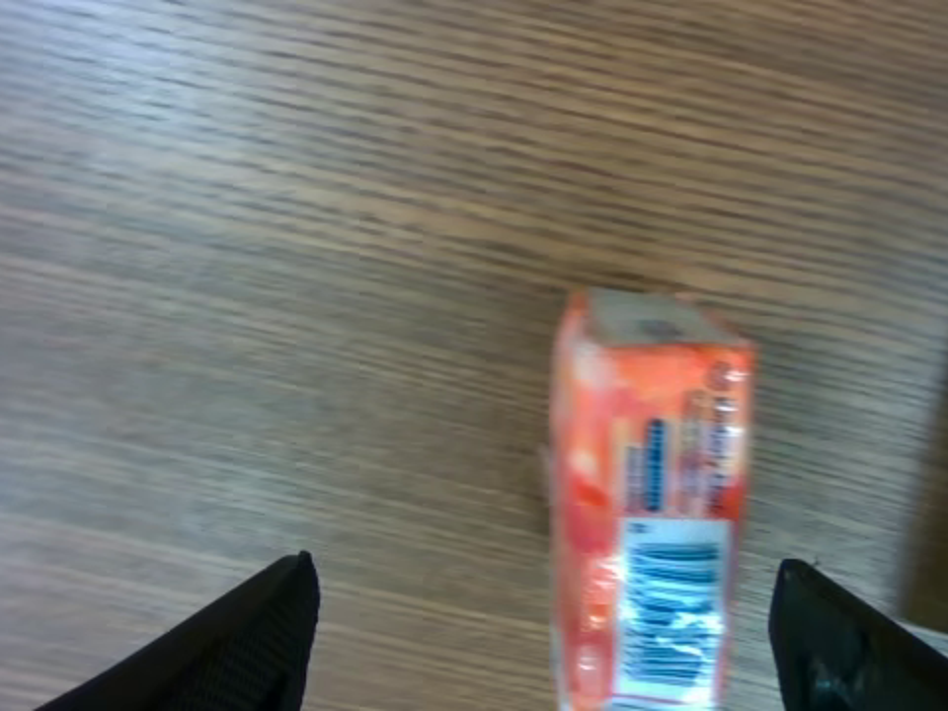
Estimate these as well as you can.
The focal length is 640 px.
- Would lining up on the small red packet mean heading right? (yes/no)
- yes
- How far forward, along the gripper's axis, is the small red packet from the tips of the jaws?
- Roughly 0.6 cm.
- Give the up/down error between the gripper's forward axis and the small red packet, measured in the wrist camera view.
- It's 3.4 cm up.
